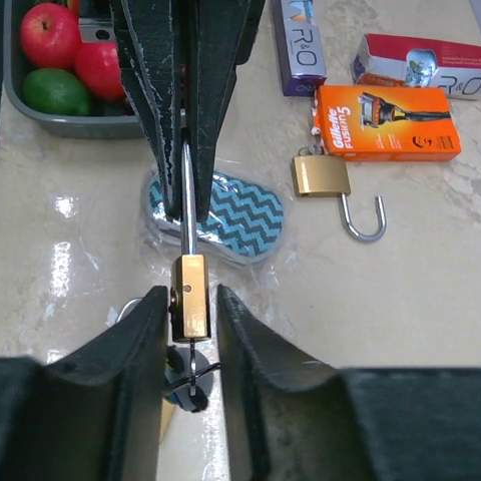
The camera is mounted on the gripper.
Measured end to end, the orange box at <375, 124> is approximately 185 millimetres.
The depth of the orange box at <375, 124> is 500 millimetres.
